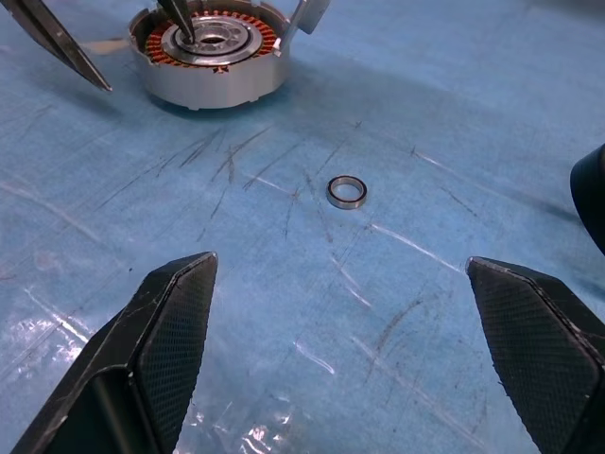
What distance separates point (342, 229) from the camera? That's 17 centimetres.
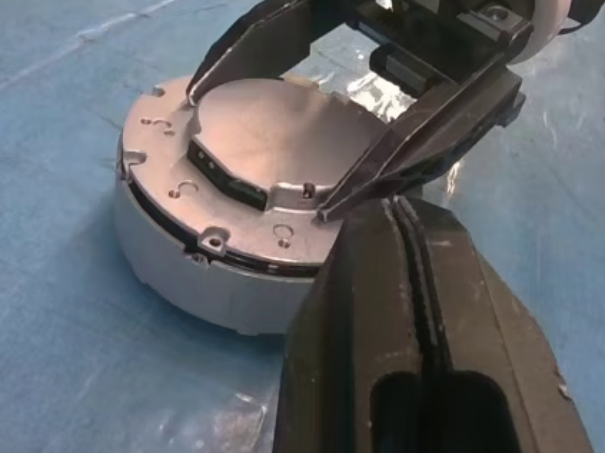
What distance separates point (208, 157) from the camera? That's 15 centimetres.
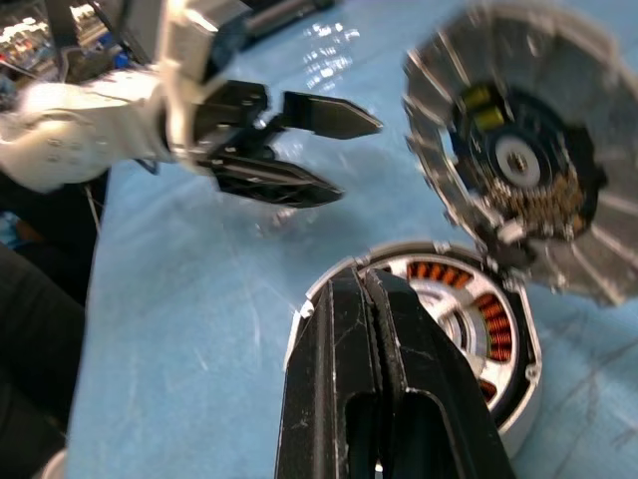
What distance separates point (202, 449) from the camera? That's 18 centimetres.
